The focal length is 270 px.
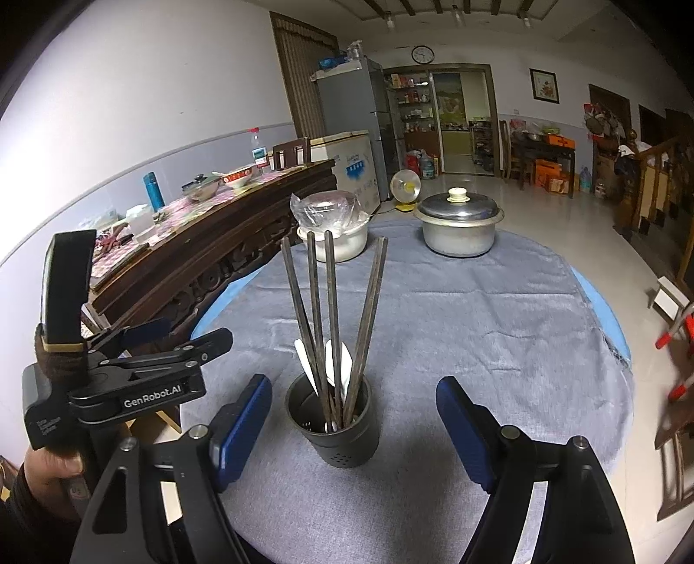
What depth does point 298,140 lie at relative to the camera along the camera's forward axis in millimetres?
1326

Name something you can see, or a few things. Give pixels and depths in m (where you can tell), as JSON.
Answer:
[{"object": "dark grey utensil holder", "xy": [341, 427]}, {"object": "round table", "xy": [477, 313], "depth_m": 0.419}]

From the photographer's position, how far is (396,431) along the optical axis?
0.287 meters

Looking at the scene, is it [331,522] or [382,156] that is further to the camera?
[382,156]

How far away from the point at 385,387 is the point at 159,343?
0.472m

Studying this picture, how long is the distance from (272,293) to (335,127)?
2819mm

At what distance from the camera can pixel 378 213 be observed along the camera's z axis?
8.549 feet

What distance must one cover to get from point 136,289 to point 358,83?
298.3 centimetres

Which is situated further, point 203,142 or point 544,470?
point 203,142

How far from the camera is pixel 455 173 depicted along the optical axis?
3987 millimetres

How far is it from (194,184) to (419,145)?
4.047 metres

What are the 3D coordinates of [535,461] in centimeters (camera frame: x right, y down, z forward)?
(6.0, 5.1, 6.1)

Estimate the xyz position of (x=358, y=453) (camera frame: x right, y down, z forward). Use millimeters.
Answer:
(6, 148, 239)

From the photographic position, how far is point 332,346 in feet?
0.809

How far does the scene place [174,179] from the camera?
121.6 centimetres

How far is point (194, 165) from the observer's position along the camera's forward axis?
132.2 cm

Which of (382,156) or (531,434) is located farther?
(382,156)

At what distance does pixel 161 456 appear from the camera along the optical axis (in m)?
0.065
